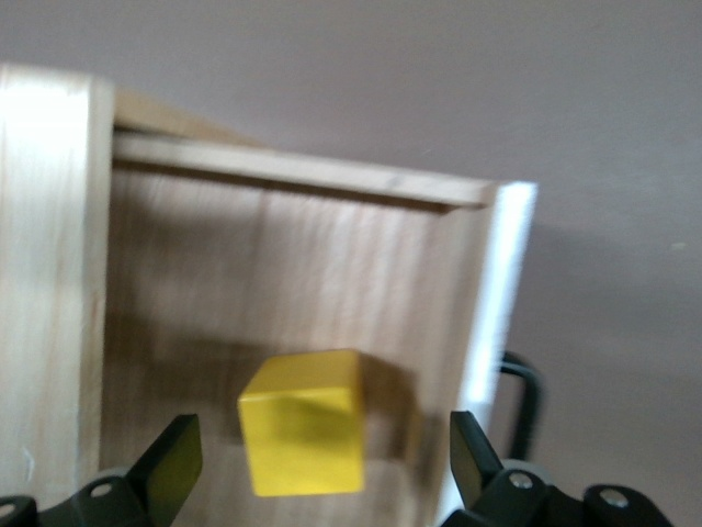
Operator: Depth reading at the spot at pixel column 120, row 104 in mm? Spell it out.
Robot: one hundred fifty-seven millimetres
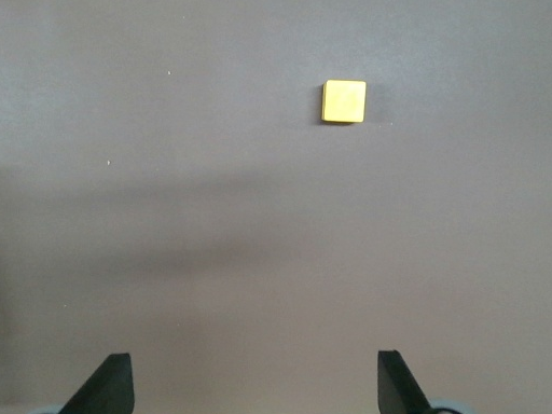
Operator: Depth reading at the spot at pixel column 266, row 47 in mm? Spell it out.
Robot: five hundred sixty millimetres
